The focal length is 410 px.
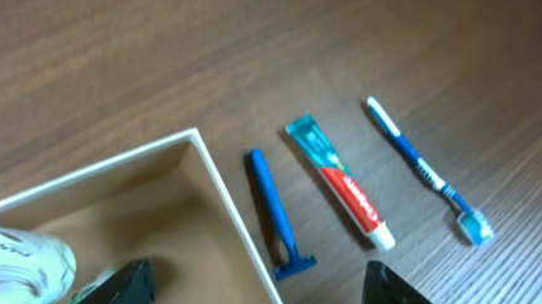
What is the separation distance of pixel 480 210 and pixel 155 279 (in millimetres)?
332

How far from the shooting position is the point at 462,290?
408 millimetres

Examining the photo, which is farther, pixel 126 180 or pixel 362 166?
pixel 362 166

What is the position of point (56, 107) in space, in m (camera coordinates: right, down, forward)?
(-0.182, -0.038, 0.342)

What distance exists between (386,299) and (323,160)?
0.31m

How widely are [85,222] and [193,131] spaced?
0.13 meters

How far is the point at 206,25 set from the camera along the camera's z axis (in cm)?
40.2

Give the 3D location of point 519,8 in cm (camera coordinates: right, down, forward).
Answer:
(33.0, -19.2, 54.5)

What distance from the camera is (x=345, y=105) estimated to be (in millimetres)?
425

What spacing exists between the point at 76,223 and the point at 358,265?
24.6cm

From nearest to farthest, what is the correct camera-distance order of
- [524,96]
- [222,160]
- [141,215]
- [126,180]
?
[126,180]
[141,215]
[222,160]
[524,96]

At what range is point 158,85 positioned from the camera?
0.37 meters

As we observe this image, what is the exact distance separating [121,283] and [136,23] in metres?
0.35

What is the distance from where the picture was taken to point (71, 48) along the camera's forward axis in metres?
0.36

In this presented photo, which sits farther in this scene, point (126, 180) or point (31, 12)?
point (31, 12)

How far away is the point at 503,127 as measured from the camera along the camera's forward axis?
0.48 meters

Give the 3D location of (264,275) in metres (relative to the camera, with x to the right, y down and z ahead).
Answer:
(-0.004, 0.074, 0.251)

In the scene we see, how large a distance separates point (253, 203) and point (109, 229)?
0.12 m

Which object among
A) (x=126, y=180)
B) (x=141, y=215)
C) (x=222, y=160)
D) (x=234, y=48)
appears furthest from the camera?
(x=234, y=48)

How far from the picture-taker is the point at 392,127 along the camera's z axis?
42.4cm

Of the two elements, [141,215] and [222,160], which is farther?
[222,160]

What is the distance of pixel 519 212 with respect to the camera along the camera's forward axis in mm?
453

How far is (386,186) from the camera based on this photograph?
1.355 feet
